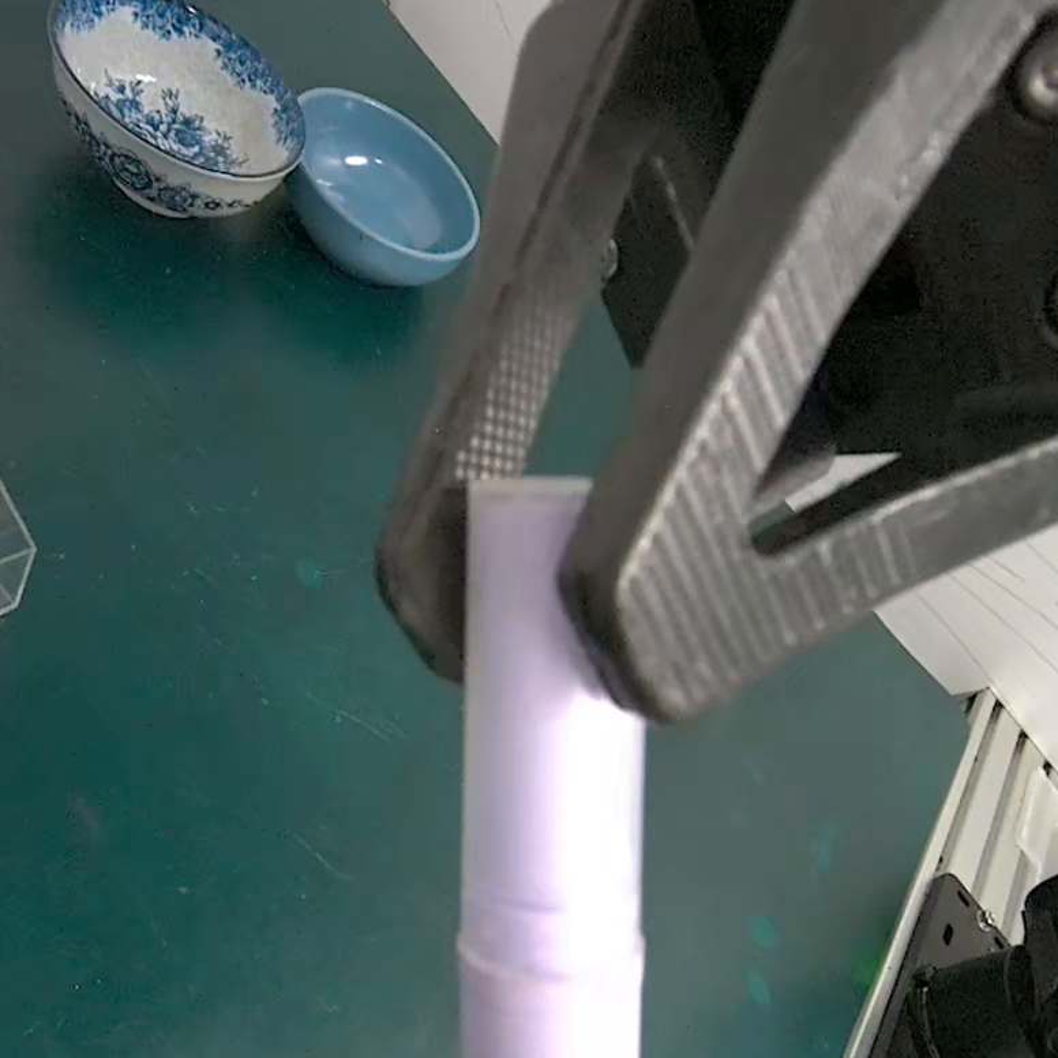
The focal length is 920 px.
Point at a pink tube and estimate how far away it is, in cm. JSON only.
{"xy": [554, 741], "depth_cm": 7.7}
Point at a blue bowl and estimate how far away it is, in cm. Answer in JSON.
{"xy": [381, 195], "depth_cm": 54.0}
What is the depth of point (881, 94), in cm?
6.5
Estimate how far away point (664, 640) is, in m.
0.07
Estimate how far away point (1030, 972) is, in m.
0.44
